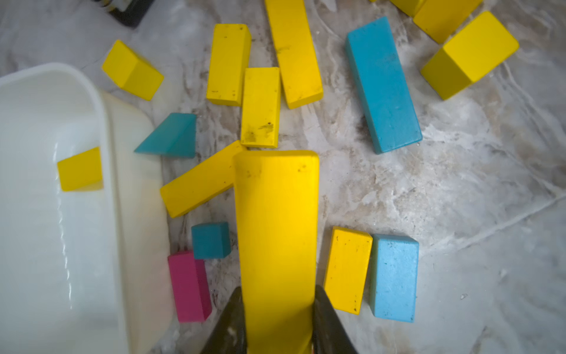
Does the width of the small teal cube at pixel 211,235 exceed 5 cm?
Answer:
nope
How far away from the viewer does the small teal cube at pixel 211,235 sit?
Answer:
18 cm
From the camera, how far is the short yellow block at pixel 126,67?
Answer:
17 cm
